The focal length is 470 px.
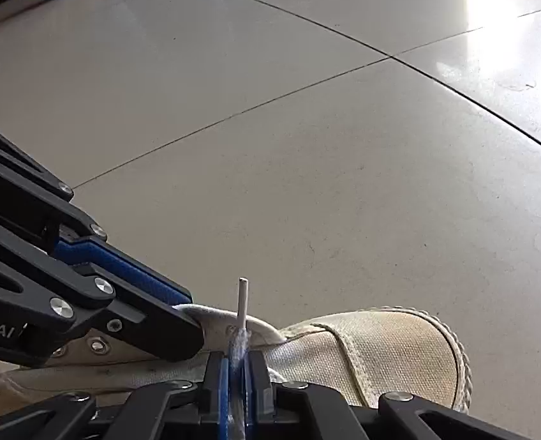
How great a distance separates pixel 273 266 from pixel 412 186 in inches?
4.83

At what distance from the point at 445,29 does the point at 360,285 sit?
412 millimetres

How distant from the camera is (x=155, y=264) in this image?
0.329 m

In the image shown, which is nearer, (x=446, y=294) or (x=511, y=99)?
(x=446, y=294)

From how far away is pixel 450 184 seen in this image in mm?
342

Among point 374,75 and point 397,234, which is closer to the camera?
point 397,234

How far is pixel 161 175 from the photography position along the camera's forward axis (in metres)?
0.404

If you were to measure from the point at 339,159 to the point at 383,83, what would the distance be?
131 mm

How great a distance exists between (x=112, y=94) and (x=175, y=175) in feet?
0.716

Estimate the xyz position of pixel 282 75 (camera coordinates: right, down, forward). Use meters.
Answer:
(0.015, -0.157, 0.504)

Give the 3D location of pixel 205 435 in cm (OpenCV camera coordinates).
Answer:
(-1.3, 4.4, 9.0)

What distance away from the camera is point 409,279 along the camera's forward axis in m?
0.286

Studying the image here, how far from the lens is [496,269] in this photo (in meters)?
0.279

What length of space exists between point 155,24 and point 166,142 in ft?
1.231

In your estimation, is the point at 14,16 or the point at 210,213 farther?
the point at 14,16

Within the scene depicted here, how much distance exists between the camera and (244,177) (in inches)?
15.08

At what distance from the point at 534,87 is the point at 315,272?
1.055 ft

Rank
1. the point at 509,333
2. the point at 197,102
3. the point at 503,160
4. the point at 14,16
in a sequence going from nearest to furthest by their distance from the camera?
the point at 509,333, the point at 503,160, the point at 197,102, the point at 14,16

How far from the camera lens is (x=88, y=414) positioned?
8.0cm

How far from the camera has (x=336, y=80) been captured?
0.477m

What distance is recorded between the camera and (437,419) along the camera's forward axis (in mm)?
79

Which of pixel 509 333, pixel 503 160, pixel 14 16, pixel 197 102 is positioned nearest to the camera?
pixel 509 333

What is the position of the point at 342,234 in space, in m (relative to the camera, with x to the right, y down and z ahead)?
(0.048, 0.009, 0.322)
